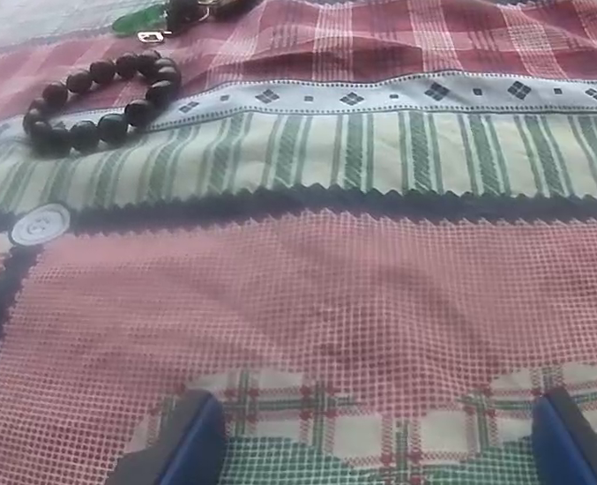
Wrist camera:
**Question:** Which one is more distant from the lens: the spot at pixel <433, 257> or the spot at pixel <7, 221>?
**Answer:** spot at pixel <7, 221>

**Question:** What distance is the spot at pixel <454, 465> from the camera at? [inches] A rough figure will do. Just the number.
**Answer:** 4

**Question:** Find the real distance, not the image one, between the spot at pixel <7, 221> and the spot at pixel <505, 223>. [inches] A rough figure will do. Just the number.
**Answer:** 7

**Question:** need distance the spot at pixel <550, 397> to the spot at pixel <245, 179>
[inches] A rough figure will do. Just the number.
**Answer:** 5

**Question:** Where along the depth axis is the spot at pixel <72, 231>, counting from the camera? [inches] A rough figure will do. Just the number.
**Answer:** 7

**Question:** The spot at pixel <245, 179> or the spot at pixel <505, 223>, farther from camera?
**Answer:** spot at pixel <245, 179>

**Question:** If I'm looking through this camera, how far away is the spot at pixel <550, 397>? [inches] A rough figure will do. Just the number.
**Answer:** 4

